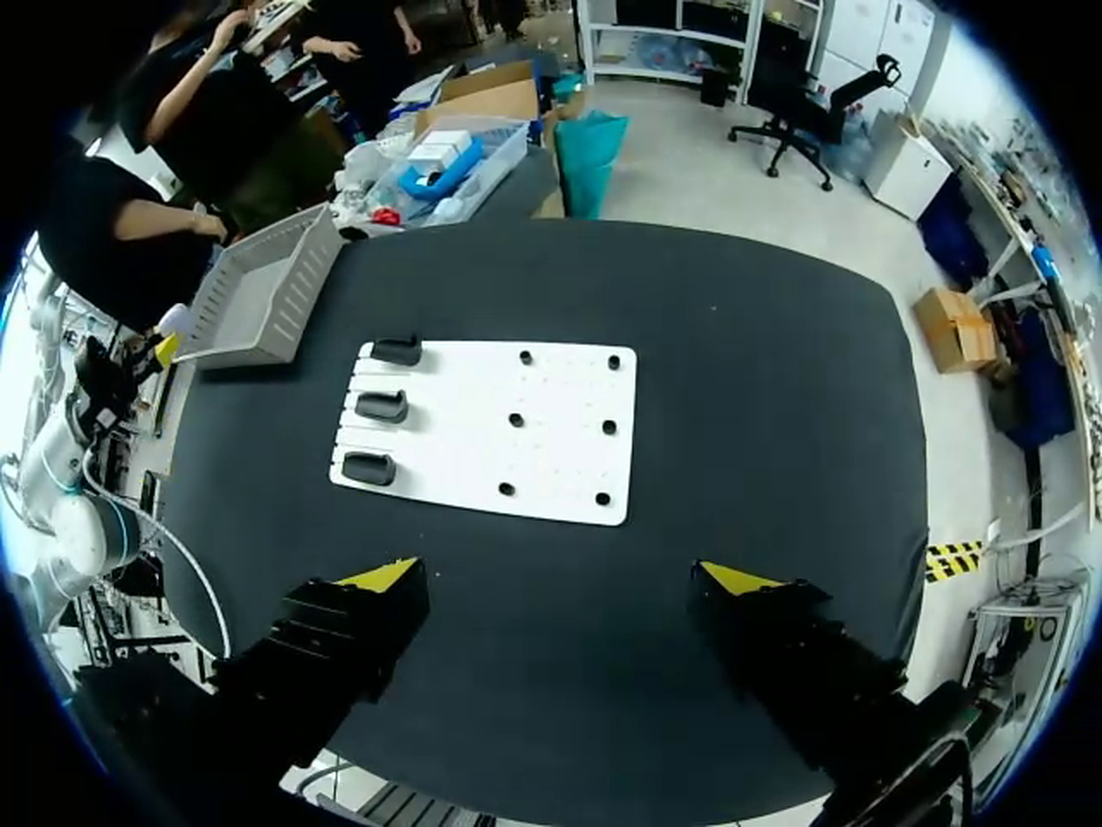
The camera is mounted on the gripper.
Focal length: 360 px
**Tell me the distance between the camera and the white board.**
The white board sits about 31.2 centimeters away.

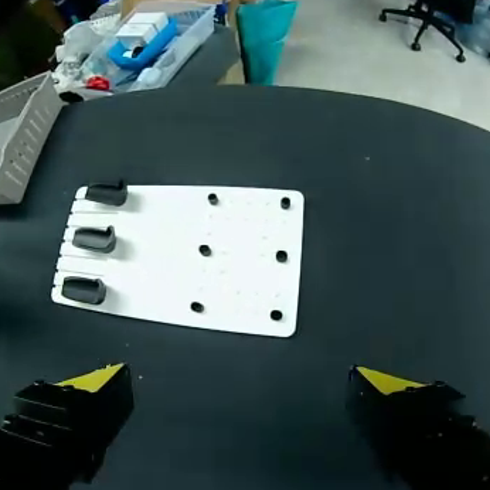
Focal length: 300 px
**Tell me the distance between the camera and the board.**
The board sits about 31.7 centimeters away.

